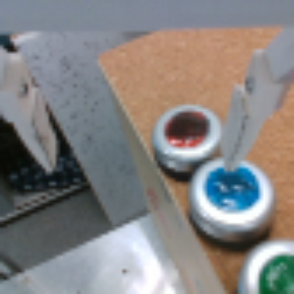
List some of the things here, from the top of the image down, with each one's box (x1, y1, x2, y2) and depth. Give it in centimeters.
1. blue silver round button: [150, 105, 220, 175], 33.1 cm
2. blue silver round button: [189, 158, 276, 242], 28.1 cm
3. green silver round button: [238, 242, 294, 294], 25.1 cm

